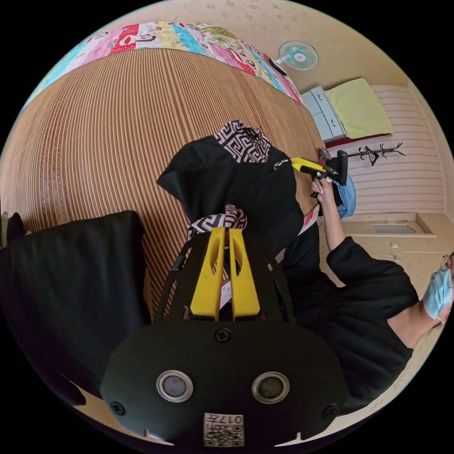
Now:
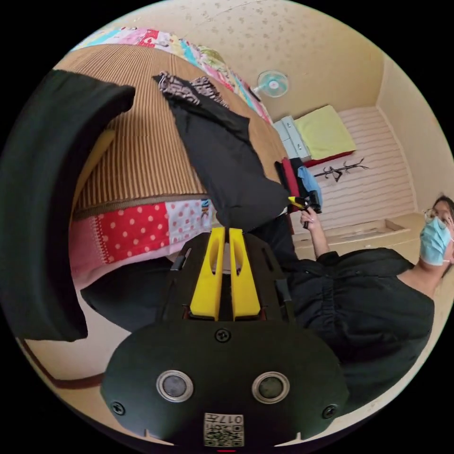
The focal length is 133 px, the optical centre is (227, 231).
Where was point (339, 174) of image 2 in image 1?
[375, 156]
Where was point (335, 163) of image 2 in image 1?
[370, 143]
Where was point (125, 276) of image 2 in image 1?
hidden
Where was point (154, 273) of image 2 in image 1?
hidden
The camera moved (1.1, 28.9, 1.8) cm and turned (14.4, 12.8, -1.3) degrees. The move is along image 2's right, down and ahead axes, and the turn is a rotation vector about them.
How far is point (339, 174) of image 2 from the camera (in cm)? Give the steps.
In image 1: (375, 156)
Lens distortion: too large to triangulate
Depth ≈ 191.8 cm
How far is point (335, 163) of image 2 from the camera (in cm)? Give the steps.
In image 1: (370, 143)
Lens distortion: too large to triangulate
Depth ≈ 195.0 cm
